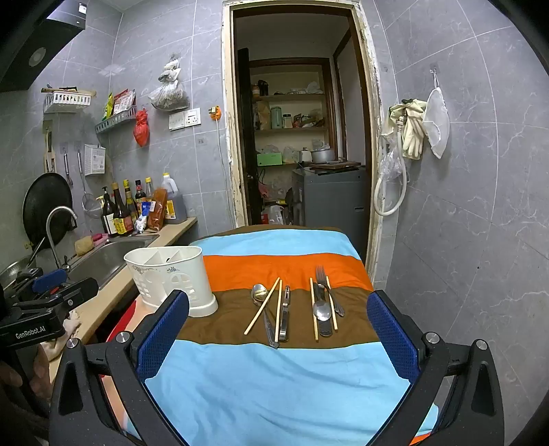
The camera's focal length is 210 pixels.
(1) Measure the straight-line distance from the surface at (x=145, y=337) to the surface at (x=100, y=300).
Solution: 21.9 in.
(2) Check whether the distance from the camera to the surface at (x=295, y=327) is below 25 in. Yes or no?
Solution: Yes.
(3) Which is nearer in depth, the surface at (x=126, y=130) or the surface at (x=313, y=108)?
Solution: The surface at (x=126, y=130).
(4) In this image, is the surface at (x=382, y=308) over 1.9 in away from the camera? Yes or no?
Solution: Yes.
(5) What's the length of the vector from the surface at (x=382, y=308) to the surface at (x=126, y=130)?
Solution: 51.7 in.
